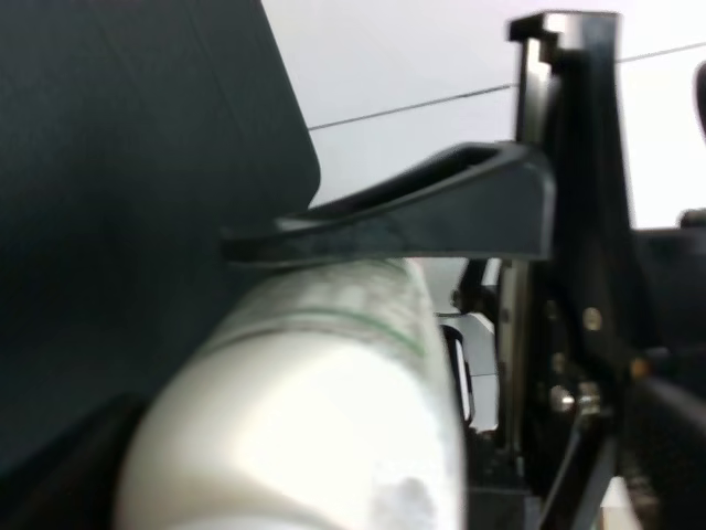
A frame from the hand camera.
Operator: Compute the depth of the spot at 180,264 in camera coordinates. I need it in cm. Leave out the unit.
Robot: 41.5
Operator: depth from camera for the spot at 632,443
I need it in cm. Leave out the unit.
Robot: 11.9
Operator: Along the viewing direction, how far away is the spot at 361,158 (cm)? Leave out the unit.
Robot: 56.5
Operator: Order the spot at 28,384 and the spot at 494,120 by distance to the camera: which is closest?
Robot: spot at 28,384
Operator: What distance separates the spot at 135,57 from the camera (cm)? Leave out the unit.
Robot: 38.4
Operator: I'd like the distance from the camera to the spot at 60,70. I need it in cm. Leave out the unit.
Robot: 34.2
